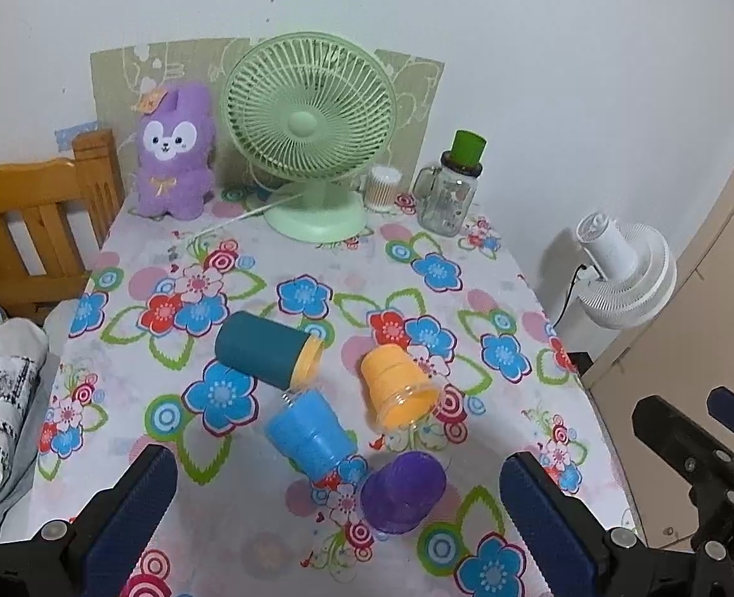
Of the surface at (77, 531) and the table @ (218, 535), nearest the camera position is the surface at (77, 531).
Looking through the camera, the surface at (116, 168) is about 561 millimetres away.
Of the surface at (523, 249) and the surface at (85, 482), the one with the larger depth is the surface at (523, 249).
The table @ (218, 535) and the surface at (77, 531) are 293 millimetres apart.
Measured from the camera, the surface at (579, 288) is 870 millimetres away.
